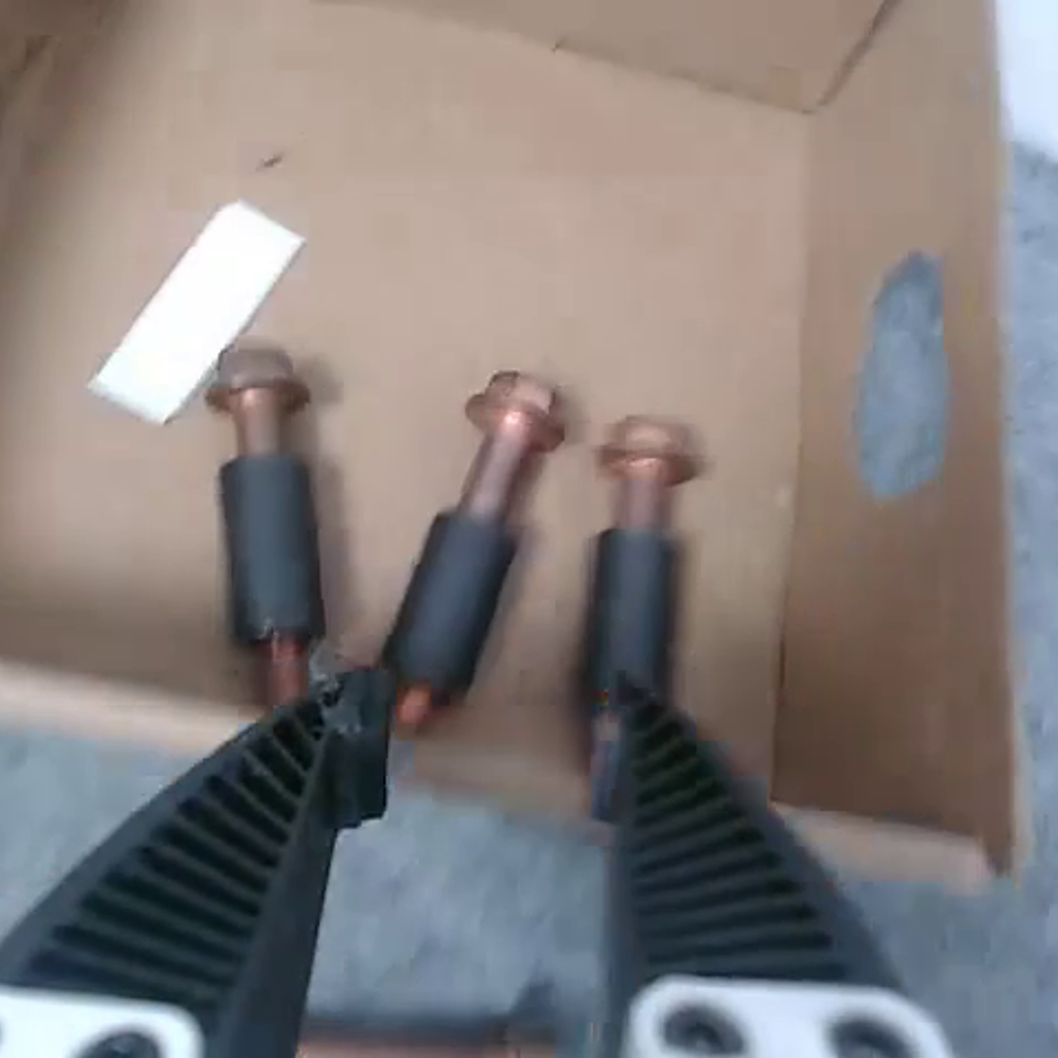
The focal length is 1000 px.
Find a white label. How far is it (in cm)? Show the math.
Position in the image: (197, 309)
Endpoints: (127, 409), (268, 217)
Apparent size = √((268 - 127)² + (409 - 217)²) = 238 px
True size ≈ 5.3 cm
Depth = focal length × true size / apparent size = 1000 × 5.3 / 238 = 22.3 cm
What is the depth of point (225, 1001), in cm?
8.0
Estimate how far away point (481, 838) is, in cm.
19.0
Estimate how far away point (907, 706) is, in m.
0.170
